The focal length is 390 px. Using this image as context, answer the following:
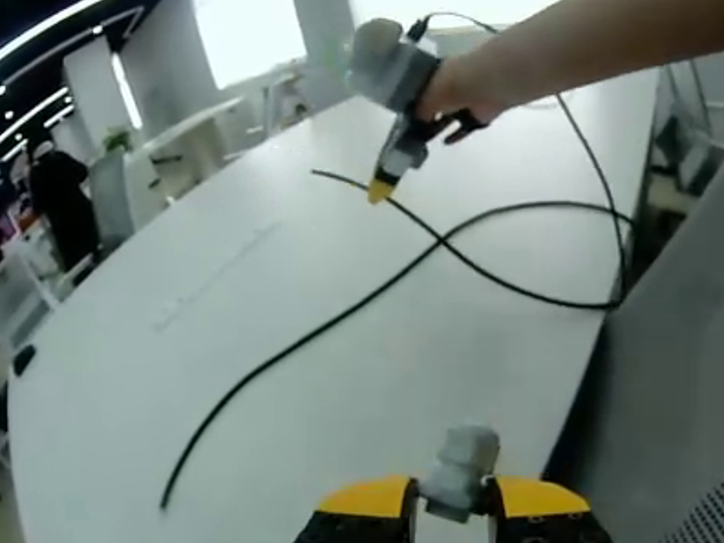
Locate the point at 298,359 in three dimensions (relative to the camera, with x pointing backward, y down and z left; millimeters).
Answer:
(-419, 95, 72)

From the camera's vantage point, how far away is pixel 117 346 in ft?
1.896

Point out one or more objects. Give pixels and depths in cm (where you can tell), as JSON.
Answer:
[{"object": "cable gland", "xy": [456, 461]}, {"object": "desk", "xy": [225, 357], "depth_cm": 46.2}]

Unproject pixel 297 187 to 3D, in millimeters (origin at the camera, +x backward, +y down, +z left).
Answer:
(-834, -183, 147)

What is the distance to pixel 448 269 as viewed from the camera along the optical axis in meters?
0.461

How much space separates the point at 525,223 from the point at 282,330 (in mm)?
347

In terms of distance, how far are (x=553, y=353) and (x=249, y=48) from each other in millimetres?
3866

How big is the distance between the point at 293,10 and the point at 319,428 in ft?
11.194

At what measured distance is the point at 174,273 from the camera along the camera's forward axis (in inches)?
27.94

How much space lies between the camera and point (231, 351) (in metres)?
0.467

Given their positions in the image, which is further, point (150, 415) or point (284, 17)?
point (284, 17)

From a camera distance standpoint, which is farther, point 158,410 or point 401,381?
point 158,410

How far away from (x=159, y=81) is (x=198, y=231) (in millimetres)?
4446

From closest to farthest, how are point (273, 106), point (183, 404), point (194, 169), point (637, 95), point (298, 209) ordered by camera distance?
point (183, 404) → point (298, 209) → point (637, 95) → point (273, 106) → point (194, 169)

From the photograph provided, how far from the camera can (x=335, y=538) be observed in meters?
0.068

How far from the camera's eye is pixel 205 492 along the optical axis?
316 millimetres

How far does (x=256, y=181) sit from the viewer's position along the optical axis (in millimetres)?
967

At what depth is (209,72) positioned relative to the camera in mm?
3554
